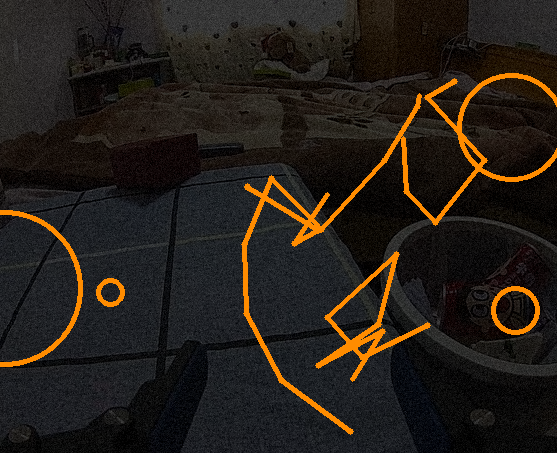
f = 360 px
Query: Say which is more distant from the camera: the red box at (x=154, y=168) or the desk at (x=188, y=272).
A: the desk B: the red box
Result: B
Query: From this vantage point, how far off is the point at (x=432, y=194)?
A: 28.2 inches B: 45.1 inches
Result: A
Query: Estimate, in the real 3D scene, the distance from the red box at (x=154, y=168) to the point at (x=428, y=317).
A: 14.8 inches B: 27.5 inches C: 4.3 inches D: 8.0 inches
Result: A
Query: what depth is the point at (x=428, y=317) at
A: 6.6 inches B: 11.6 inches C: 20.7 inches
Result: B
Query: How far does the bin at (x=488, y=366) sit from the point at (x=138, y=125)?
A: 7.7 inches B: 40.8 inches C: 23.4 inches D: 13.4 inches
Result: B
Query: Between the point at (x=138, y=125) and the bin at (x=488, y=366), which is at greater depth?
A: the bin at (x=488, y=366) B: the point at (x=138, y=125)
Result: B
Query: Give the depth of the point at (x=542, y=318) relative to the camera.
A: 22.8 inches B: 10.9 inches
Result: B
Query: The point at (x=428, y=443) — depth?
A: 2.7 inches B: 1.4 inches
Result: A
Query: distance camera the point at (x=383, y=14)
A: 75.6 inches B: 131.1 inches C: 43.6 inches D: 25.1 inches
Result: A
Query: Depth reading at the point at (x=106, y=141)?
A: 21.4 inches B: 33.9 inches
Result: B
